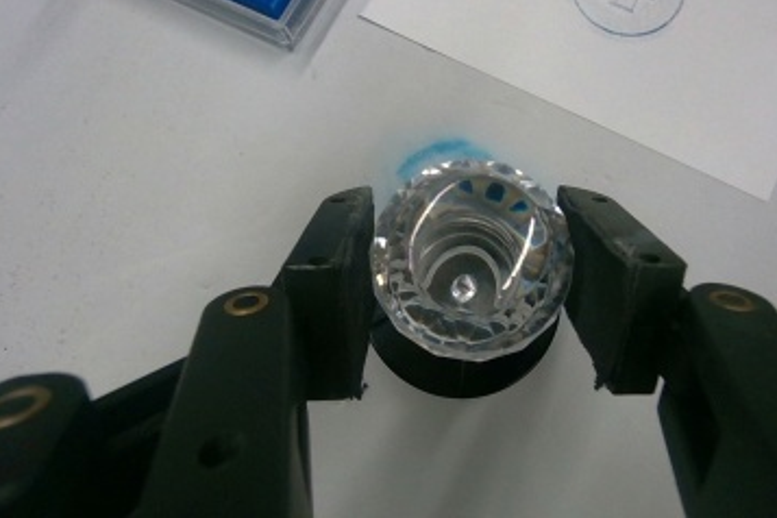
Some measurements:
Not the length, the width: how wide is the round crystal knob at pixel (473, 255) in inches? 1.6 inches
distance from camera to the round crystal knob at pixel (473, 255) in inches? 4.2 inches
